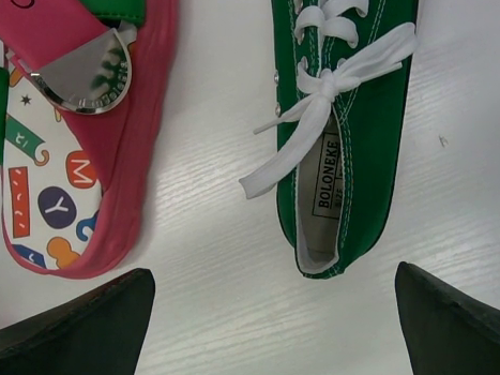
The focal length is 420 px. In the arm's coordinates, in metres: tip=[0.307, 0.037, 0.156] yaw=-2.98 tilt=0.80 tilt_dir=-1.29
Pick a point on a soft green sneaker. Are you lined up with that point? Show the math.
Soft green sneaker: pixel (344, 13)
Where the gripper would land, going straight down: (292, 249)
Gap right in the image ≈ 0.025 m
Gap up in the image ≈ 0.111 m
Image right, in the arm's axes = (cos(yaw), sin(yaw)) = (cos(-2.98), sin(-2.98)) = (-0.987, -0.161)
Image up, in the arm's axes = (-sin(yaw), cos(yaw)) = (0.161, -0.987)
Move = gap right × image right + gap up × image up = 0.025 × (-0.987, -0.161) + 0.111 × (0.161, -0.987) = (-0.007, -0.114) m
Goal = tip + move = (0.307, 0.037) + (-0.007, -0.114) = (0.300, -0.077) m
Distance to move = √((-0.007)² + (-0.114)²) = 0.114 m
Lined up (within 0.02 m)? 0.114 ≥ 0.02, so no
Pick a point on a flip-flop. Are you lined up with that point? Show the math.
Flip-flop: pixel (75, 104)
Where the gripper would land, going straight down: (292, 249)
Gap right in the image ≈ -0.107 m
Gap up in the image ≈ 0.073 m
Image right, in the arm's axes = (cos(yaw), sin(yaw)) = (cos(-2.98), sin(-2.98)) = (-0.987, -0.161)
Image up, in the arm's axes = (-sin(yaw), cos(yaw)) = (0.161, -0.987)
Move = gap right × image right + gap up × image up = -0.107 × (-0.987, -0.161) + 0.073 × (0.161, -0.987) = (0.117, -0.055) m
Goal = tip + move = (0.307, 0.037) + (0.117, -0.055) = (0.424, -0.018) m
Distance to move = √(0.117² + (-0.055)²) = 0.129 m
Lined up (within 0.02 m)? 0.129 ≥ 0.02, so no
